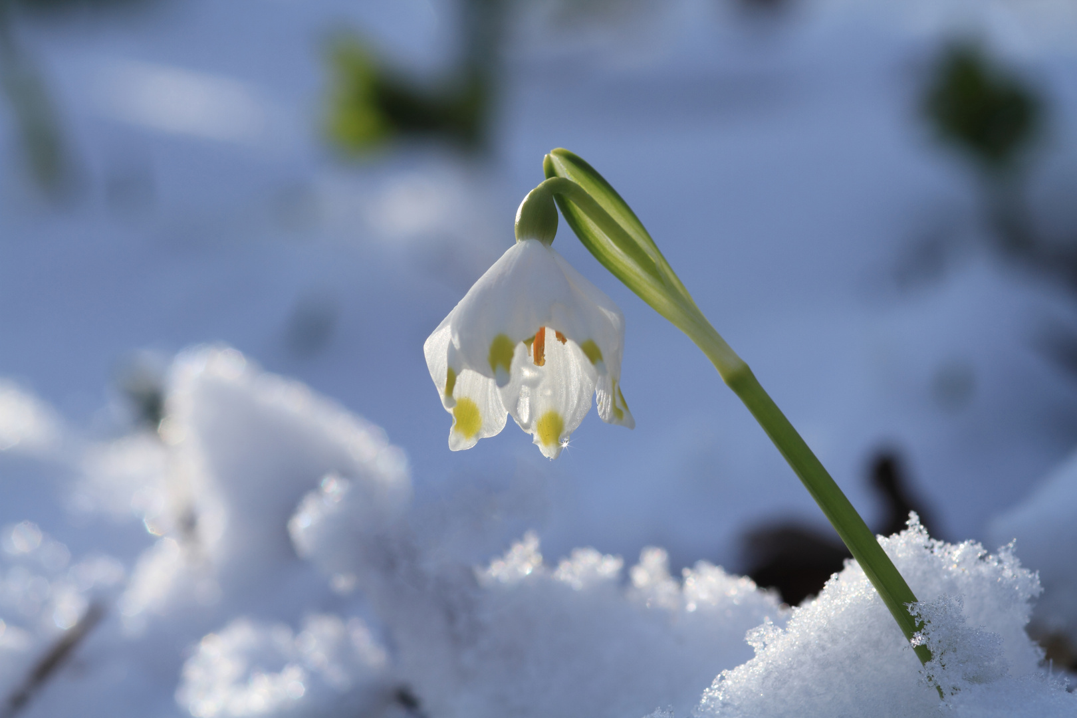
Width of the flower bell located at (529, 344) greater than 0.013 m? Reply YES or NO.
YES
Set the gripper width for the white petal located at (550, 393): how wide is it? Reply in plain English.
The true width of the white petal located at (550, 393) is 0.010 m.
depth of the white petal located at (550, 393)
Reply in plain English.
Looking through the camera, the white petal located at (550, 393) is about 0.127 m away.
